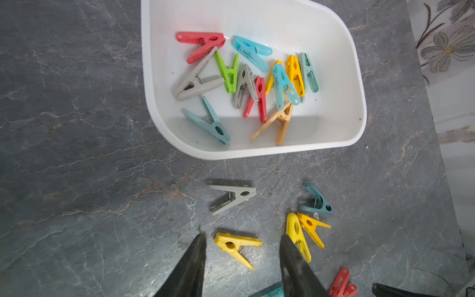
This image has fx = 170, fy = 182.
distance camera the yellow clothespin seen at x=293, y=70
~23.8 centimetres
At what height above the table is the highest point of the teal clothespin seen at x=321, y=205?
~1.6 centimetres
